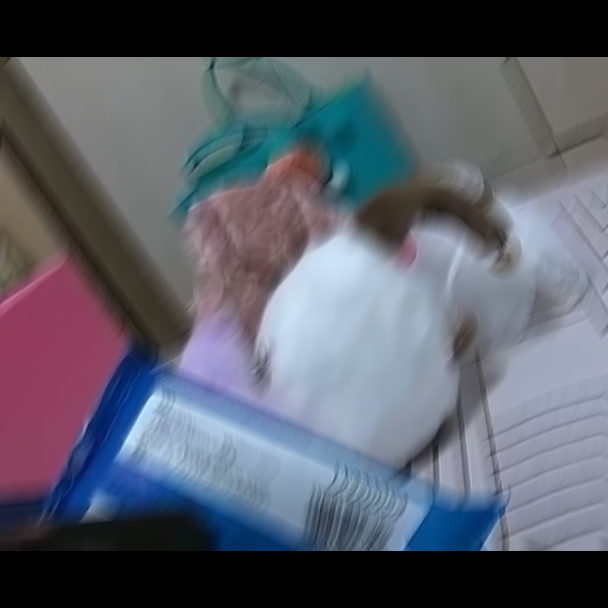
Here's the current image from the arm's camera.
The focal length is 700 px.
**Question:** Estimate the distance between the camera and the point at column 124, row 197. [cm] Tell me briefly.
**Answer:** Around 118.9 cm.

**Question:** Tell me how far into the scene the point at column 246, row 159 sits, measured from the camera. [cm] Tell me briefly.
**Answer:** Maybe 97.2 cm.

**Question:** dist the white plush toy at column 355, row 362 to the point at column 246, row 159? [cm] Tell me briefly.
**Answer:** Looks like 78.9 cm.

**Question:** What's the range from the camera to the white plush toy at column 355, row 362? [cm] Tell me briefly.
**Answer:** 22.1 cm from the camera.

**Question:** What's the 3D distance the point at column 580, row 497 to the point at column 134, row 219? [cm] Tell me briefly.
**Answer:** It comes to 110.5 cm.

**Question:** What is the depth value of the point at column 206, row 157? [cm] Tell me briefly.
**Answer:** I'd estimate 115.2 cm.

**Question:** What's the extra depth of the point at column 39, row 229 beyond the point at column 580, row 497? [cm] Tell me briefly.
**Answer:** Approximately 116.2 cm.

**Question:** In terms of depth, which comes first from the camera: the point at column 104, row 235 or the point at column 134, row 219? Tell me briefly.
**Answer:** The point at column 134, row 219 sits closer.

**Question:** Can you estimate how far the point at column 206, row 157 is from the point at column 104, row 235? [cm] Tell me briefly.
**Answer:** Approximately 35.2 cm.

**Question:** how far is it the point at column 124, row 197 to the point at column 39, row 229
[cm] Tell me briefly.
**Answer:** Best guess: 26.4 cm.

